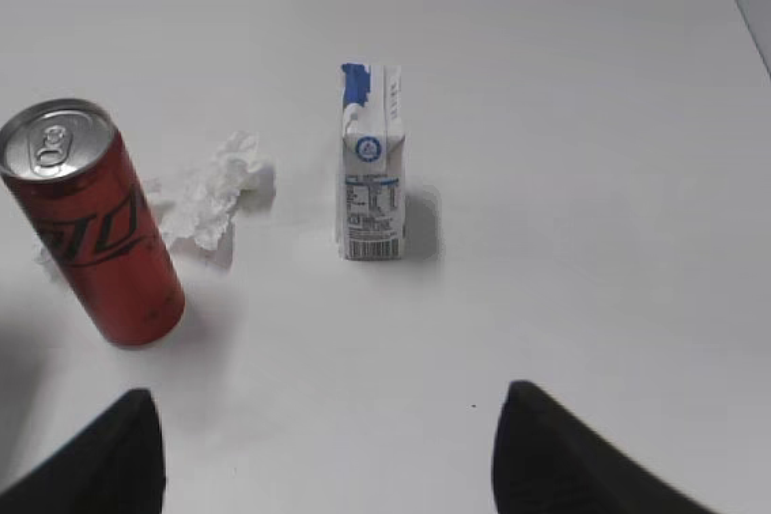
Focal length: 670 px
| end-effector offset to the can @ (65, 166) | left: 113 millimeters, then up: 5 millimeters, then forward: 196 millimeters |
